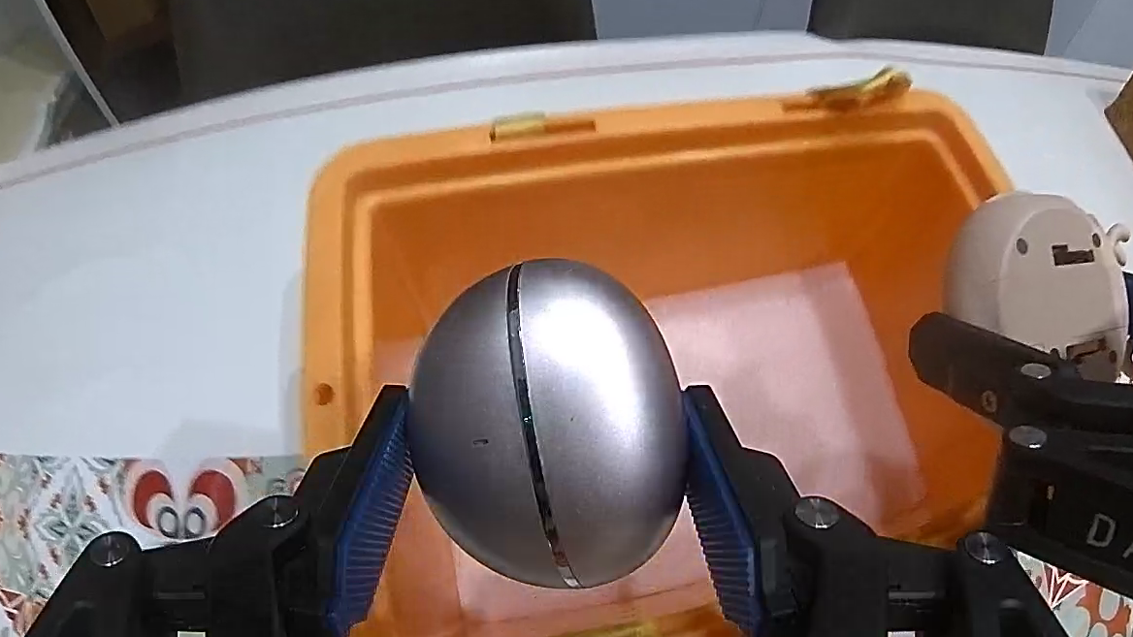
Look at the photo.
How far is the silver egg at <543, 423> away from the orange bin at <699, 196>?
About 17.9 centimeters
how wide would u say the silver egg at <543, 423> is
About 4.9 centimeters
From this vantage point, how far off is the orange bin at <699, 196>?
About 25.1 centimeters
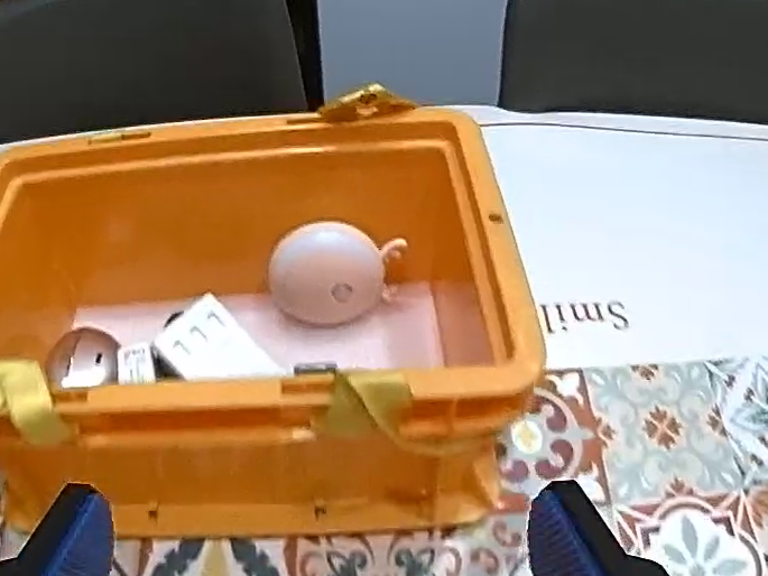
How far is the pink round toy at <324, 273> away from the orange crate at <119, 217>?
About 13.3 centimeters
how wide would u say the pink round toy at <324, 273> is
About 7.7 centimeters
From this vantage point, how far off is the orange crate at <119, 217>?
About 41.8 centimeters
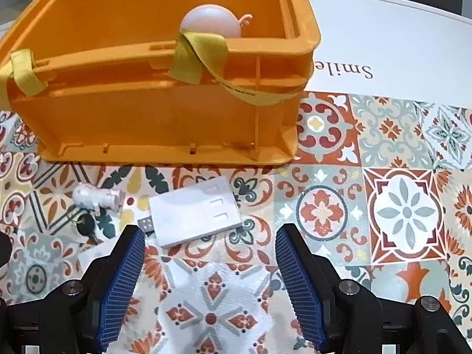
How far is the orange bin at <101, 31> away from the white rectangular charger block at <199, 210>?
About 27.1 centimeters
how wide would u say the white rectangular charger block at <199, 210> is
About 4.8 centimeters
From this vantage point, how far off is the orange bin at <101, 31>?
About 34.6 centimeters
